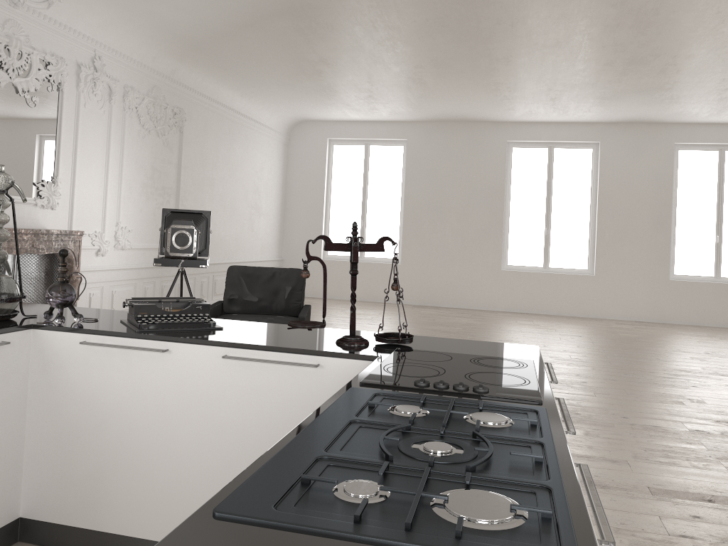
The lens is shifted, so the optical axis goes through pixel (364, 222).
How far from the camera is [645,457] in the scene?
401cm

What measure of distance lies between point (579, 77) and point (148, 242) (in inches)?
258

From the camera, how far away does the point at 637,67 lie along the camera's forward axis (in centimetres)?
852

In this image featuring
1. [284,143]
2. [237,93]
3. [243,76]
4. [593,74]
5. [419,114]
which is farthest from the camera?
[284,143]

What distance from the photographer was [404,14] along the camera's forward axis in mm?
6981

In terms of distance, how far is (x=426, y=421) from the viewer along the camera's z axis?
1.45 metres

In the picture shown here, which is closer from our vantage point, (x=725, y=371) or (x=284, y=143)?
(x=725, y=371)

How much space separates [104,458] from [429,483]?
1868mm

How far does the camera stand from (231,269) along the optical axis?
652 cm

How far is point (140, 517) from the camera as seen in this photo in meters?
2.44

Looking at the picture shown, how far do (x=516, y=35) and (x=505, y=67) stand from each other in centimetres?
138

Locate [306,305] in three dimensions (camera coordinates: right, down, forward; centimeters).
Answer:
(-59, 86, 652)

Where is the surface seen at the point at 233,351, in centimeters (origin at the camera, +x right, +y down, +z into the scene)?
(-49, 49, 237)

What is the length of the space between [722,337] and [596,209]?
331 cm

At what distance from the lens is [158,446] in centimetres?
243

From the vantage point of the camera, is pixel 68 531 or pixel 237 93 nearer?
pixel 68 531

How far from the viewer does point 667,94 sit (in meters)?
9.87

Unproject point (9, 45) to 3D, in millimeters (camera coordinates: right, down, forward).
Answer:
(-3432, -1720, 6086)

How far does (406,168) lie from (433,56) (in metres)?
4.82

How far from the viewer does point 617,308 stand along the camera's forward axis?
12154mm

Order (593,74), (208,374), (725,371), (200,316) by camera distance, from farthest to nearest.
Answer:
(593,74), (725,371), (200,316), (208,374)

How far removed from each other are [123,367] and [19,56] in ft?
16.5

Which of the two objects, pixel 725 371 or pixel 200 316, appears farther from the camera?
pixel 725 371
